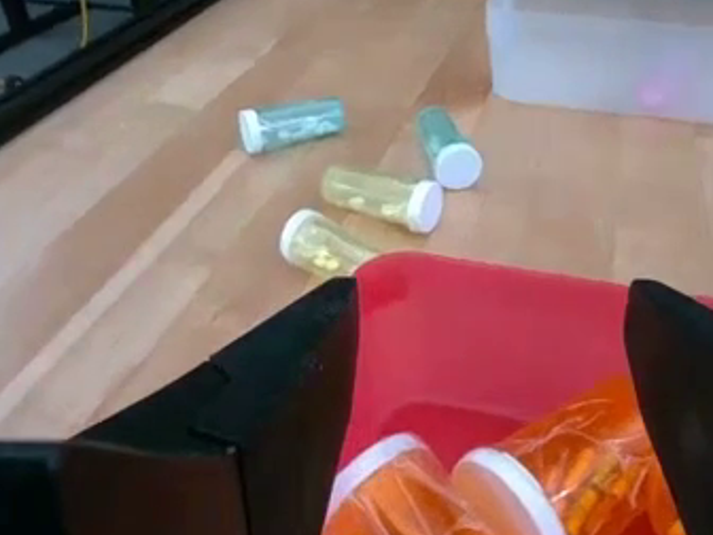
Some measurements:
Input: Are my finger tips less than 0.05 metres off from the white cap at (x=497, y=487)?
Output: Nope
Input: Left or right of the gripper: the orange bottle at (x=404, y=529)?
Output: left
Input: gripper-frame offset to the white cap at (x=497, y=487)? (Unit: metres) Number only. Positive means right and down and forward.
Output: (+0.008, +0.082, +0.052)
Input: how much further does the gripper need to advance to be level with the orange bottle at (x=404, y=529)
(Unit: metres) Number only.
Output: 0.044
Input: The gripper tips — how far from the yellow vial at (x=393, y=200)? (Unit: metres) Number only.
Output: 0.245
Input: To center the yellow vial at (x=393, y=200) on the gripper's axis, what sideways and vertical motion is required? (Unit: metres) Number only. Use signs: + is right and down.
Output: (-0.030, +0.065)
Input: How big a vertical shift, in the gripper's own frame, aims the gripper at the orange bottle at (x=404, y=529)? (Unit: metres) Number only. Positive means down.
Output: +0.088
